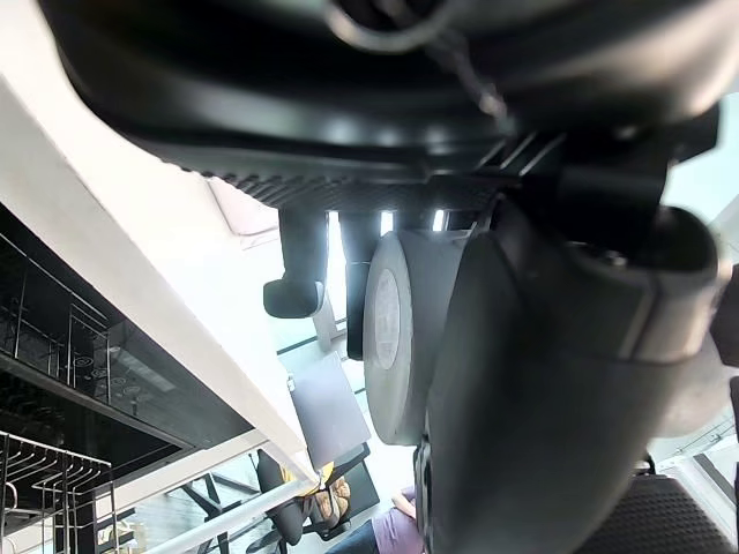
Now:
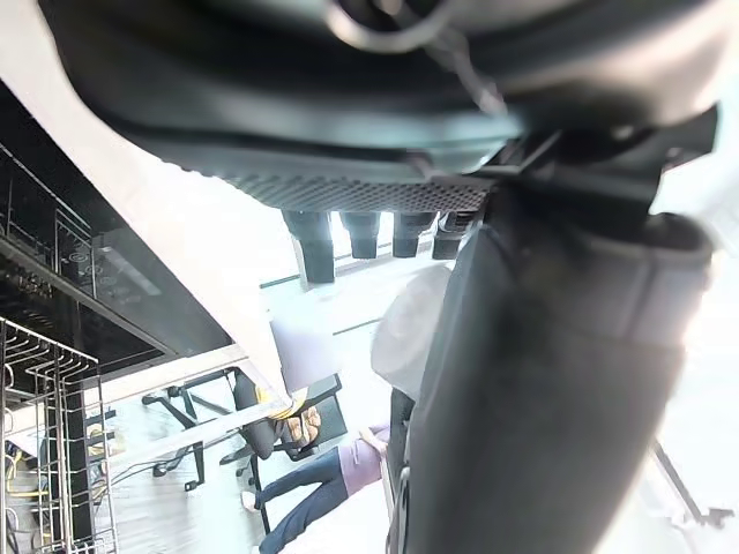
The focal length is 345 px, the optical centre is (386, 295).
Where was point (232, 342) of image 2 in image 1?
[251, 427]
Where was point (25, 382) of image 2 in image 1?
[33, 498]
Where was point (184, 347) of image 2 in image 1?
[201, 439]
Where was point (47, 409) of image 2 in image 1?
[55, 527]
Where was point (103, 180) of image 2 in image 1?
[103, 282]
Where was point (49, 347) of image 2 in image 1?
[57, 458]
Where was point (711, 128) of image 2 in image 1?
on the gripper
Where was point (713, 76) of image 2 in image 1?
on the gripper
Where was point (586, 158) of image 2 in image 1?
on the gripper
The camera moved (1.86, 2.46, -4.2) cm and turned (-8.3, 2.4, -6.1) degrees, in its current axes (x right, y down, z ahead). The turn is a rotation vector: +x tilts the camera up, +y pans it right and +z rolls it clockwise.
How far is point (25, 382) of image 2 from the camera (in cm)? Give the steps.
Same point in image 1: (33, 498)
Lens distortion: too large to triangulate
Depth by eye ~ 51.5 cm
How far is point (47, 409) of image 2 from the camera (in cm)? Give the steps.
Same point in image 1: (55, 527)
Lens distortion: too large to triangulate
Depth by eye ~ 54.4 cm
